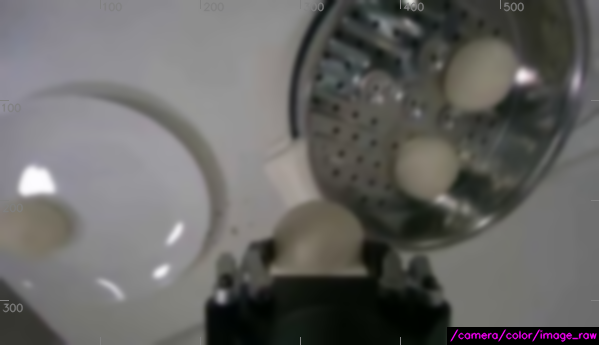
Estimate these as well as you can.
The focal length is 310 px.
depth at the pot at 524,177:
34.2cm.
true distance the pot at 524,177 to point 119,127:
50.5cm.
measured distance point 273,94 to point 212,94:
8.7cm.
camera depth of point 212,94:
43.5cm.
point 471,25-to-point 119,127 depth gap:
7.4cm.
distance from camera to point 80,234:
45.8cm.
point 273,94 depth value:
45.4cm.
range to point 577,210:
57.2cm.
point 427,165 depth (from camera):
34.0cm.
